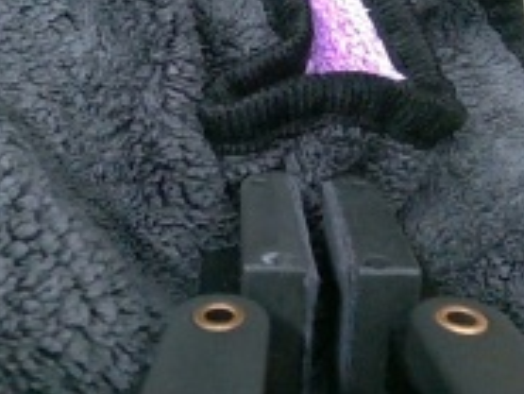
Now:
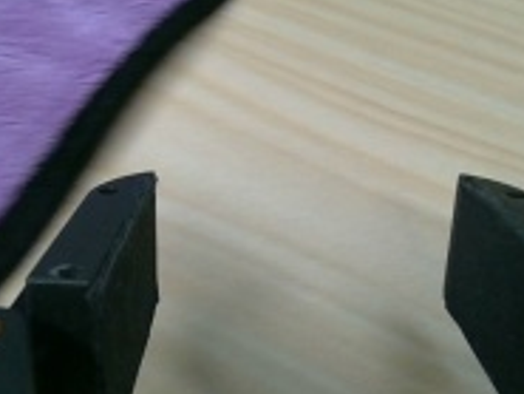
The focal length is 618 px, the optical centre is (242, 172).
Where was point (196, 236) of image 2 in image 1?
out of view
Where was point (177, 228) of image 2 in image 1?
out of view
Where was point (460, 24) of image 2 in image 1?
out of view
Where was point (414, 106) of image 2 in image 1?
out of view
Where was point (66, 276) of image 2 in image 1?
on the gripper
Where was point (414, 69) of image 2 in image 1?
out of view
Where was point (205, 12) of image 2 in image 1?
out of view
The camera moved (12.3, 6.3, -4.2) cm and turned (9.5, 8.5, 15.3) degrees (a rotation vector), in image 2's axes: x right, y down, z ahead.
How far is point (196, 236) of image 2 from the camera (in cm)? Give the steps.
Same point in image 1: out of view, so can't triangulate
Estimated depth: about 12.9 cm
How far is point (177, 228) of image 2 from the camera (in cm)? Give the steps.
Same point in image 1: out of view, so can't triangulate
Estimated depth: about 13.0 cm
